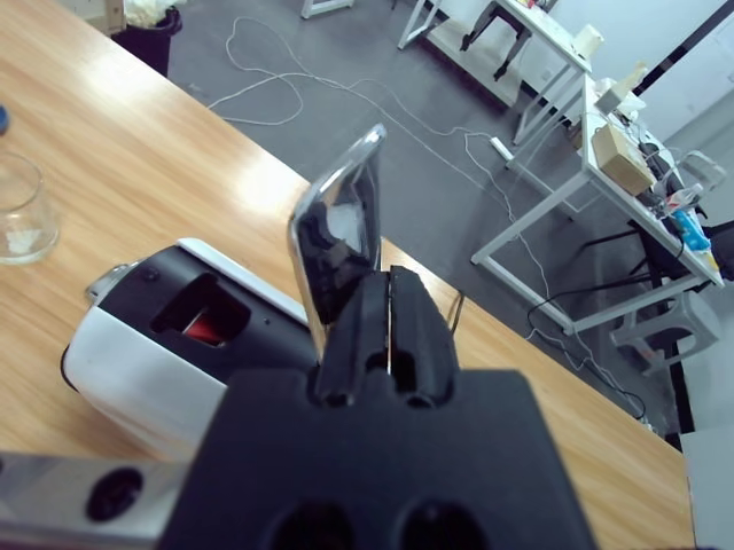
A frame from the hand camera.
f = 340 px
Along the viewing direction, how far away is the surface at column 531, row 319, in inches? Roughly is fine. 76 in
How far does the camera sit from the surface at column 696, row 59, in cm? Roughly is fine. 311 cm
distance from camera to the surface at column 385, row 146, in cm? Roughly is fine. 211 cm
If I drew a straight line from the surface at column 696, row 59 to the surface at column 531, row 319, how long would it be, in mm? 3466 mm
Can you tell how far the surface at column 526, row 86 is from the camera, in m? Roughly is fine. 3.68 m
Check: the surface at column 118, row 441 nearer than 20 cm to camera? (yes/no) no
